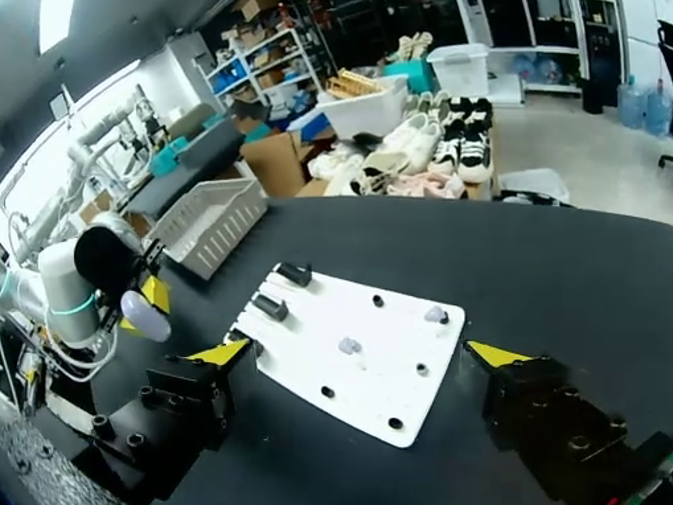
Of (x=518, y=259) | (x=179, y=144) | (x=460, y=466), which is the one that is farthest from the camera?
(x=179, y=144)

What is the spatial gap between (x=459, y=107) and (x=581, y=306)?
1.04 metres

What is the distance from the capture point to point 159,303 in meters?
0.22

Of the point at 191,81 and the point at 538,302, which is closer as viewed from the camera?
the point at 538,302

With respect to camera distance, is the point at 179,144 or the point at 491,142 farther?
the point at 179,144

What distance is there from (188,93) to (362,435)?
5.40 meters

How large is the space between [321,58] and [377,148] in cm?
287.2

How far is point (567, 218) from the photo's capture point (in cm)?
28.4

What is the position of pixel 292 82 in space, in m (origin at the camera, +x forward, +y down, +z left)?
(3.285, -2.313, 0.641)

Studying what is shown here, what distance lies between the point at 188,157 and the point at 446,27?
3.09 m

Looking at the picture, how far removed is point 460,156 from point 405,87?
0.61m

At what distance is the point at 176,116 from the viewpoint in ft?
11.94

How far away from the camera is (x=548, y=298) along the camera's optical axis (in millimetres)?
238

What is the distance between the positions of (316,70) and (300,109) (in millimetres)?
560

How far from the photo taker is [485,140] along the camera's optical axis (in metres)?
0.75

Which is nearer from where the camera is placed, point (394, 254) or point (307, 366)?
point (307, 366)

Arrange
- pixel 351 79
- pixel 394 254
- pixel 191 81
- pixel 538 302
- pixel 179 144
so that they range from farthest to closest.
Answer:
pixel 191 81 > pixel 179 144 > pixel 351 79 > pixel 394 254 > pixel 538 302

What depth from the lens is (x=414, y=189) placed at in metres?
0.72

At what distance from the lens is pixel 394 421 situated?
0.724 feet

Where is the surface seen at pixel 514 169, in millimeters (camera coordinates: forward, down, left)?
(1468, -528, -1138)

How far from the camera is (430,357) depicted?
254 millimetres

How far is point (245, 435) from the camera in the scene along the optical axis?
27.4 cm

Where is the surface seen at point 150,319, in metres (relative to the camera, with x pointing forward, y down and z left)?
(0.190, 0.056, 0.156)
